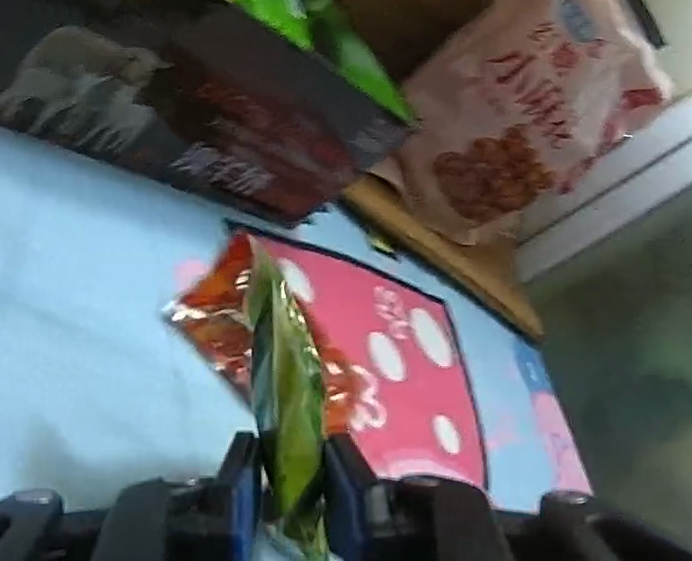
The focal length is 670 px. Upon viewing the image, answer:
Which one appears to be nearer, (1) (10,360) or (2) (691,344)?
(1) (10,360)

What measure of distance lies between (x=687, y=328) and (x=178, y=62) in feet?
1.898

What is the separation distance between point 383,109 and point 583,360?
0.480 m

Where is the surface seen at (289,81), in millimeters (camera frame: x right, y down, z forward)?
(-21, -77, 249)

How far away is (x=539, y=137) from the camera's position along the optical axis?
462mm

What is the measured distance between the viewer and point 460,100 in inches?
17.32

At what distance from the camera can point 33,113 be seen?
8.23 inches

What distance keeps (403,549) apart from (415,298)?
327 millimetres

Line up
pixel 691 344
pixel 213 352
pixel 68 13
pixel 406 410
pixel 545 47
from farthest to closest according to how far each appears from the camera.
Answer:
pixel 691 344, pixel 545 47, pixel 406 410, pixel 213 352, pixel 68 13

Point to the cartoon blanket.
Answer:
[71,306]

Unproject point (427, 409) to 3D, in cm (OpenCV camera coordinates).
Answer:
(4.4, 7.0, 35.5)

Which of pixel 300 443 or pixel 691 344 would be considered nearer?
pixel 300 443

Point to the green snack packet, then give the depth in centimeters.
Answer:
(287, 396), 14.5 centimeters

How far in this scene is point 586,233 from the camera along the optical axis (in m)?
0.695

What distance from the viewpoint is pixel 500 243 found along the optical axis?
0.678 metres

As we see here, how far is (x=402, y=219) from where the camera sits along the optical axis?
451 mm

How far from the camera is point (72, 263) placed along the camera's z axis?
0.674ft

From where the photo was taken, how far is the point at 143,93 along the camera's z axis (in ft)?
0.733

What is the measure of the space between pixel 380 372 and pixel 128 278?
15.1 centimetres
